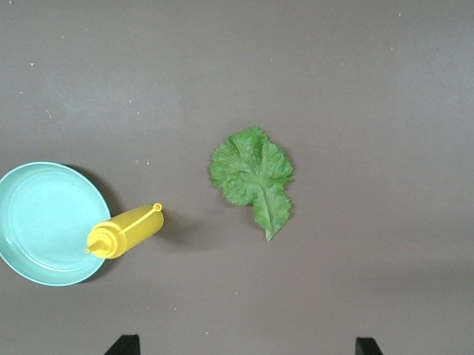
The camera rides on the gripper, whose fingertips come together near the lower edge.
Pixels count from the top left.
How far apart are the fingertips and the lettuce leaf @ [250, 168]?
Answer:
~40.5 cm
